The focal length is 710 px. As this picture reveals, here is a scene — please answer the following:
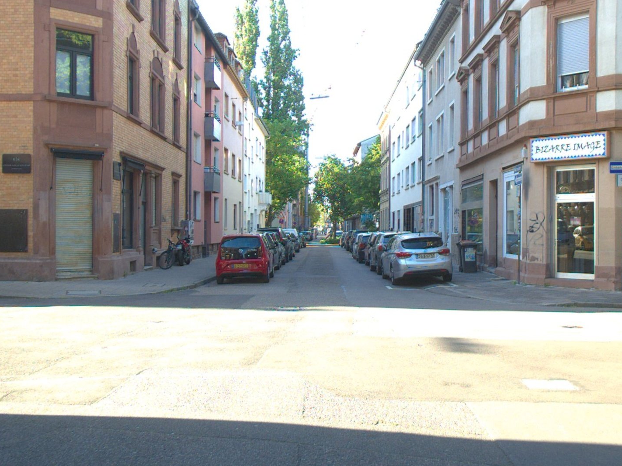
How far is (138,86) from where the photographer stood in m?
23.6

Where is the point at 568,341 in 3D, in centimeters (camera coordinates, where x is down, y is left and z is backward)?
(145, -359, -971)

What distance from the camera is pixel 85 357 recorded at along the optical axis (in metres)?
8.88

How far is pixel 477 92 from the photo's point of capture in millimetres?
26699

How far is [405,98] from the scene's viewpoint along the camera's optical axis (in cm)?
4938

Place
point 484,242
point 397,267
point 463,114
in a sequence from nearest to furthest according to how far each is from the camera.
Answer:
point 397,267 < point 484,242 < point 463,114

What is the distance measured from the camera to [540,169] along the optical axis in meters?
19.1

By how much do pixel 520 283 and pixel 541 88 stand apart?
17.0 feet

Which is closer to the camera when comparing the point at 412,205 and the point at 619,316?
the point at 619,316

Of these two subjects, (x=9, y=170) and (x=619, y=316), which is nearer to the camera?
(x=619, y=316)

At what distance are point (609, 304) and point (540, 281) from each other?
3.88 m

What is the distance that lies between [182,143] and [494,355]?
24.4 meters

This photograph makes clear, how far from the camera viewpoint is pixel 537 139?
1900 centimetres

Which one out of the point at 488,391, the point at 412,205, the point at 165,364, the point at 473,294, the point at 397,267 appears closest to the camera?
the point at 488,391

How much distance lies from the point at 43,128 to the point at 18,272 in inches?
148

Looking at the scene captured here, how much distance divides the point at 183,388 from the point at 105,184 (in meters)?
14.6

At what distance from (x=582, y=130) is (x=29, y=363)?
47.7 feet

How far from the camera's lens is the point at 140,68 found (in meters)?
23.7

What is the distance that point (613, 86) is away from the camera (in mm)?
17281

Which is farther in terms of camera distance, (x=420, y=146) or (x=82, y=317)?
(x=420, y=146)

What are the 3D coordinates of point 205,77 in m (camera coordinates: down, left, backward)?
(-7.67, 5.43, -36.58)

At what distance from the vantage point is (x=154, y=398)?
21.6ft

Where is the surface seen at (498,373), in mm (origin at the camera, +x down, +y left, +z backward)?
(1463, -2042, -7638)
